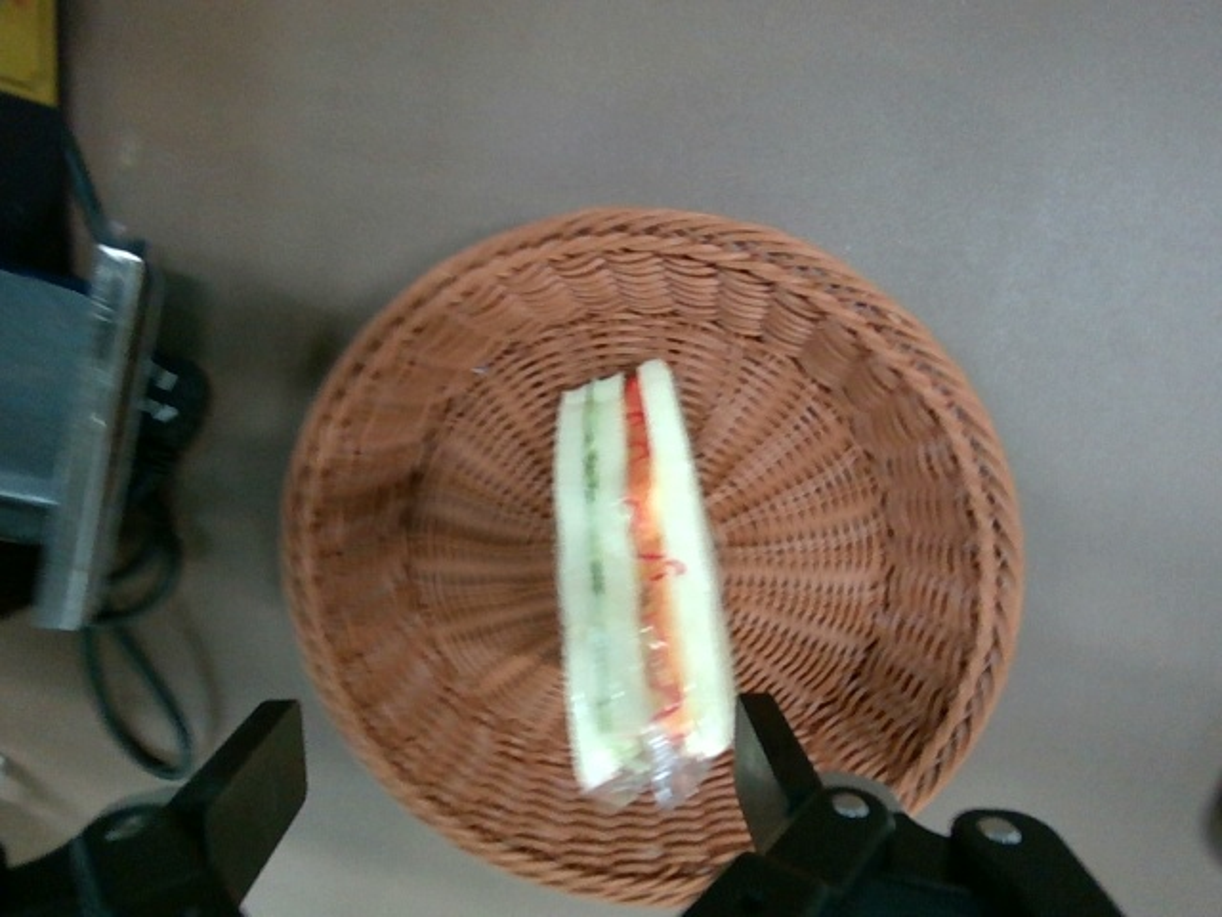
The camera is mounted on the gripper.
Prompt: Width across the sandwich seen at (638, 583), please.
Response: Close to 2.1 inches.

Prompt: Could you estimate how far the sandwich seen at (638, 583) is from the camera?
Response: Its depth is about 9.7 inches.

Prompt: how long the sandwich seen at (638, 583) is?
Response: It's about 6.0 inches long.

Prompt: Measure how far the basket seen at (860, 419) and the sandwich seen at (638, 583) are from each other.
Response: About 4.8 inches apart.

